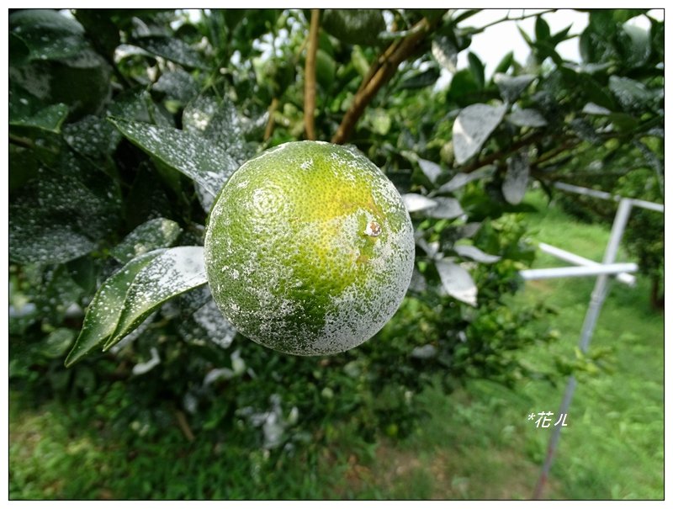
When point (357, 218) and the tree branch @ (310, 75) are compared by distance to the camera, the closer is point (357, 218).
The extra depth of point (69, 204) over point (338, 209) is 106 mm.
The depth of the brown branch @ (384, 75) is 500 mm.
The camera is separated from point (97, 72) by 474 mm.
The segment joining the brown branch @ (384, 75) and point (97, 72) has a length of 230 mm.
